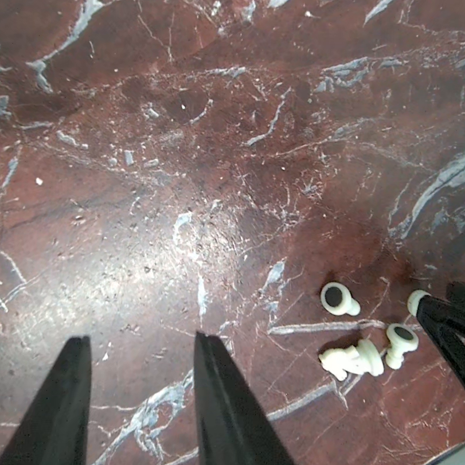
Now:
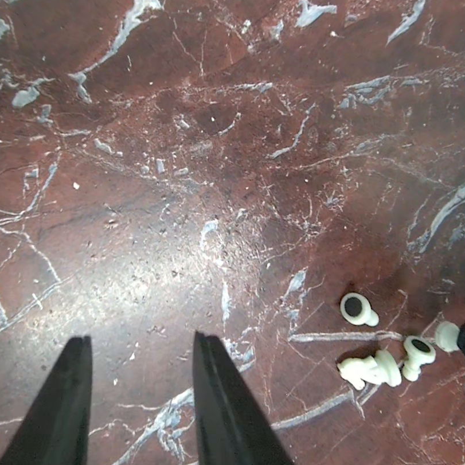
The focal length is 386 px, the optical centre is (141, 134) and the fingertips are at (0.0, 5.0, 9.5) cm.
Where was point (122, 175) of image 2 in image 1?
[88, 168]
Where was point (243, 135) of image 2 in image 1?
[216, 123]
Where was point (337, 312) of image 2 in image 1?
[317, 302]
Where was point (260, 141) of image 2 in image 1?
[234, 129]
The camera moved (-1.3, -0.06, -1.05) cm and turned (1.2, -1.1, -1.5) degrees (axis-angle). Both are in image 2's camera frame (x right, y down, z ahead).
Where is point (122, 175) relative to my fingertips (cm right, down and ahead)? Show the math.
In image 1: (88, 168)
Lens distortion: small
With the camera's turn undone = (88, 168) rotated by (-1.2, 1.1, 1.5) degrees = (94, 175)
Disparity in x = 94 - 122 = -28 px
Pixels from centre = 94 - 141 = -47 px
Depth = (focal length · move right - pixels from centre · move ahead) / disparity = (386 · (-1.3) - (-47) · (-1.05)) / (-28) = (-501.8 - 49.35) / (-28) = -551.15 / (-28) = 19.7 cm
Right of the camera ≈ -1.0 cm
Down from the camera ≈ 1.9 cm
Offset = (right, down, depth) - fingertips = (-1.0, 1.9, 19.7) - (0.0, 5.0, 9.5) = (-1.0, -3.1, 10.2) cm
Is that point where the fingertips would close? no
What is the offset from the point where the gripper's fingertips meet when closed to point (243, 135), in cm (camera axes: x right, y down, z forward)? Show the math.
In image 1: (216, 123)
Lens distortion: small
With the camera's turn undone = (216, 123) rotated by (-1.2, 1.1, 1.5) degrees = (224, 133)
Disparity in x = 224 - 243 = -19 px
Pixels from centre = 224 - 141 = 83 px
Depth = (focal length · move right - pixels from centre · move ahead) / disparity = (386 · (-1.3) - 83 · (-1.05)) / (-19) = (-501.8 - (-87.15)) / (-19) = -414.65 / (-19) = 21.8 cm
Right of the camera = (x - centre x) · depth / focal length = (243 - 141) · 21.8 / 386 = 5.8 cm
Down from the camera = (y - centre y) · depth / focal length = (135 - 134) · 21.8 / 386 = 0.1 cm
Offset = (right, down, depth) - fingertips = (5.8, 0.1, 21.8) - (0.0, 5.0, 9.5) = (5.8, -4.9, 12.3) cm
Is that point where the fingertips would close? no
